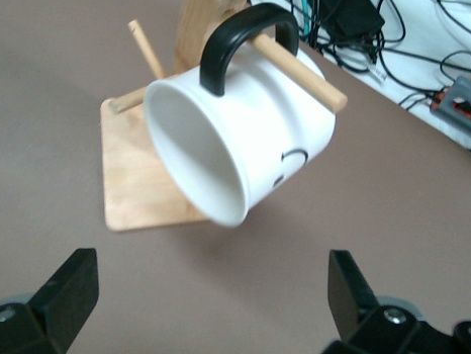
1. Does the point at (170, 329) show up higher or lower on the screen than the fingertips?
lower
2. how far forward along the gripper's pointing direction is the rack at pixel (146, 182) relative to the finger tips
29.6 centimeters
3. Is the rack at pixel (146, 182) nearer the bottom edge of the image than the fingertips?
no
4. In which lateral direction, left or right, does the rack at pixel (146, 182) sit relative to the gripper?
left
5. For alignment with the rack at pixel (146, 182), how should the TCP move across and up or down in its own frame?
9.8 centimeters left, 3.3 centimeters down
